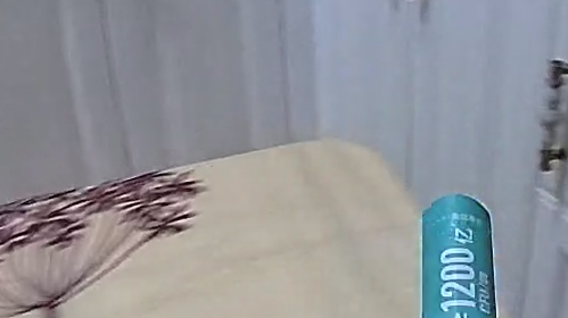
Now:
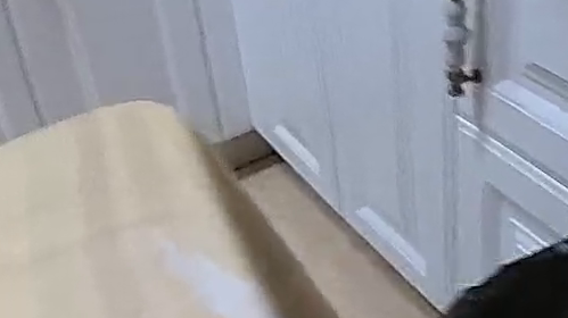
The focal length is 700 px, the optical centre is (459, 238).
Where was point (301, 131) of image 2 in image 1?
hidden
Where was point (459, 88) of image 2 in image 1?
[547, 163]
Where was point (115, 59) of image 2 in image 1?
[203, 105]
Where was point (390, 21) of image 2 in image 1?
[484, 98]
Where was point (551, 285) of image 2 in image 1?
out of view
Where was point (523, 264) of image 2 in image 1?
out of view
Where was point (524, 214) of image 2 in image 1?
out of view
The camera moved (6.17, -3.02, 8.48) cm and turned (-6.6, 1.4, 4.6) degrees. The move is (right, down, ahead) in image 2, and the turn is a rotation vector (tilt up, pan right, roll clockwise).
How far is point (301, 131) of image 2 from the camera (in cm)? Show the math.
In image 1: hidden, so can't triangulate
Depth: about 102.2 cm
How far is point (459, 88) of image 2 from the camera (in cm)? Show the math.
In image 1: (547, 163)
Lens distortion: small
With the camera's turn undone = (547, 163) rotated by (6.6, -1.4, -4.6) degrees = (522, 74)
Parallax in x = 522 - 459 = 63 px
Pixels from centre = 522 - 459 = 63 px
Depth = (focal length * move right - pixels from centre * move ahead) / parallax = (700 * 6.17 - 63 * 8.48) / 63 = (4319 - 534.24) / 63 = 3784.76 / 63 = 60.1 cm
